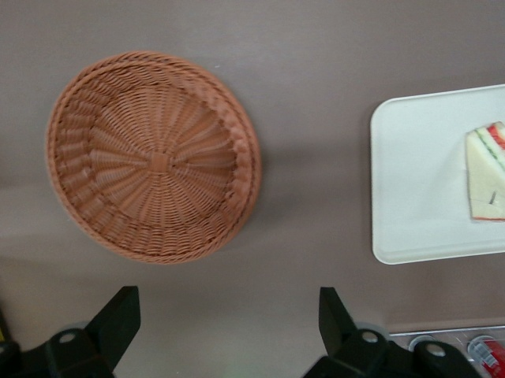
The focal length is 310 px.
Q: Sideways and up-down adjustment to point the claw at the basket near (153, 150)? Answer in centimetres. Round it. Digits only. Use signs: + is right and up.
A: (-13, 7)
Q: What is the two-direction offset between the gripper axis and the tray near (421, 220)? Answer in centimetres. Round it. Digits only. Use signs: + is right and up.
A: (28, -5)
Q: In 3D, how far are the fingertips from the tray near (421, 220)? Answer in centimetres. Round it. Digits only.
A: 43
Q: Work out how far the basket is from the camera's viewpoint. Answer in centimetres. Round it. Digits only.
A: 45
